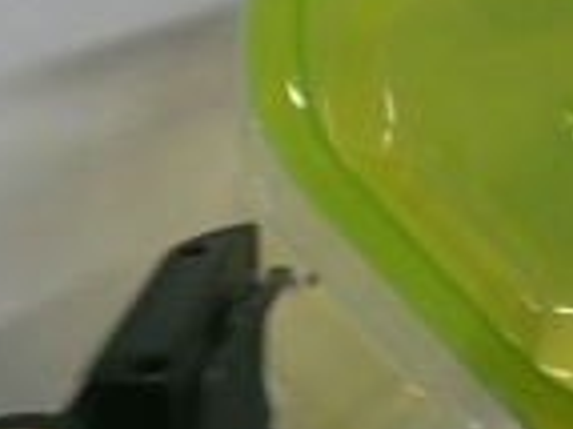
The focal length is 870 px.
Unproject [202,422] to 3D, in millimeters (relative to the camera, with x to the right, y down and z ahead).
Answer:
(-7, 18, 76)

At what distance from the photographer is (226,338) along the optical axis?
8.6cm

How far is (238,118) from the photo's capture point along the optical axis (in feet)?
0.60

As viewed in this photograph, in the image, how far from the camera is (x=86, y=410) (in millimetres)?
76

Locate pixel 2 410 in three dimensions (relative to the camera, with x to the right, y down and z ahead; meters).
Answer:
(-0.042, 0.030, 0.134)

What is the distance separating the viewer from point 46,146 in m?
0.16

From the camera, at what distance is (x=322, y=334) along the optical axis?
0.531 ft

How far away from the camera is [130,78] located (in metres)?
0.18

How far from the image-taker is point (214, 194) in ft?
0.56

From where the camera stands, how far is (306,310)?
0.16 metres

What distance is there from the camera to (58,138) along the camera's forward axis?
0.16 m
